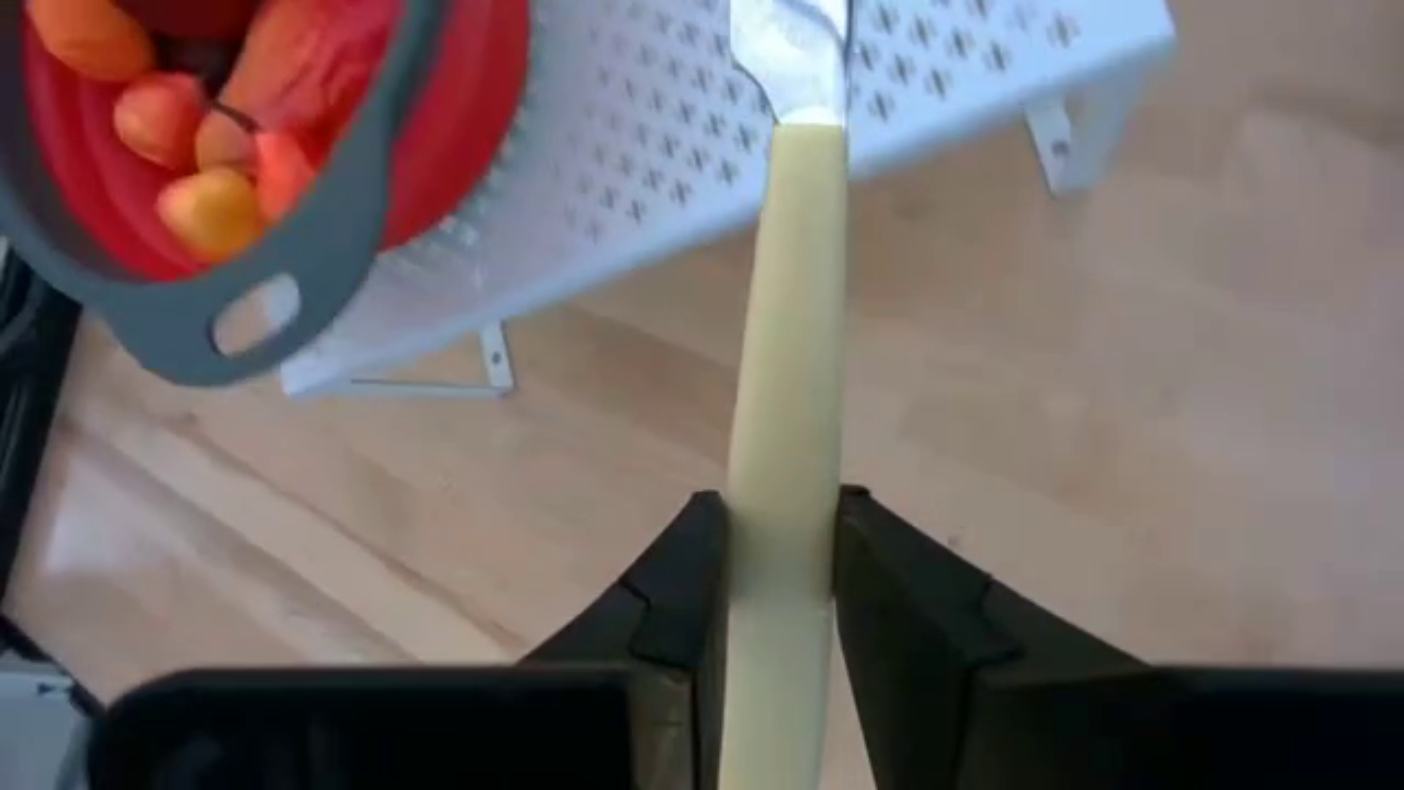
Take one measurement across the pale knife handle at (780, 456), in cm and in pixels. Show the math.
True size ≈ 1.6 cm
Opposite edges: (730, 455), (838, 459)
Apparent size = √((838 − 730)² + (459 − 455)²) = 108 px
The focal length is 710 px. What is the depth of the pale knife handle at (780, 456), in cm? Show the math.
Depth = focal length × true size / apparent size = 710 × 1.6 / 108 = 10.5 cm
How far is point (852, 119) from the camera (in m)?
0.199
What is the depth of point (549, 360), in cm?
40.0
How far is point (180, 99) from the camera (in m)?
0.229
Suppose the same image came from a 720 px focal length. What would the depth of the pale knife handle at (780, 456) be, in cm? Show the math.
Depth = focal length × true size / apparent size = 720 × 1.6 / 108 = 10.7 cm
